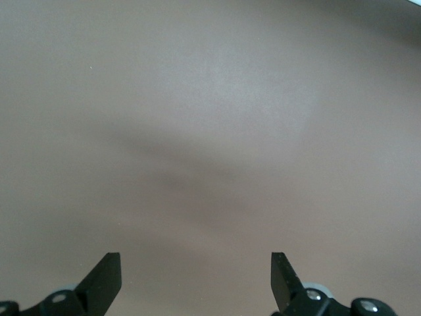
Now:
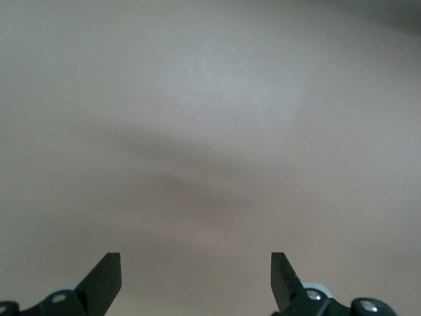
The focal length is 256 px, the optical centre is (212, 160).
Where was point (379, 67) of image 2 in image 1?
[392, 83]
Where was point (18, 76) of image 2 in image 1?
[29, 70]
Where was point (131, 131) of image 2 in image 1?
[139, 132]
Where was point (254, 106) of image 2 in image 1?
[264, 115]
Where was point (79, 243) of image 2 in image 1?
[79, 241]
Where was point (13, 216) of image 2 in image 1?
[15, 209]
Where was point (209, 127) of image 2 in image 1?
[218, 133]
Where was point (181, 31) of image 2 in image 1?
[196, 35]
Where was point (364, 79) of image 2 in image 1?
[376, 95]
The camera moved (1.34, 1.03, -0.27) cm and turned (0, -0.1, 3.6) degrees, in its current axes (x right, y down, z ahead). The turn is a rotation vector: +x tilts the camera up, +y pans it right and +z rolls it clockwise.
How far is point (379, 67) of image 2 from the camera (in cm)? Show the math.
In image 1: (392, 83)
Lens distortion: small
With the camera's turn undone = (392, 83) rotated by (0, 0.1, -3.6) degrees = (387, 72)
Shift in x = 387 − 379 = 8 px, too small to triangulate
Depth ≈ 44.5 cm
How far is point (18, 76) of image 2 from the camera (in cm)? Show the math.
In image 1: (29, 70)
Lens distortion: small
With the camera's turn undone = (29, 70) rotated by (0, 0.1, -3.6) degrees = (24, 82)
Shift in x = 24 − 18 = 6 px, too small to triangulate
Depth ≈ 43.5 cm
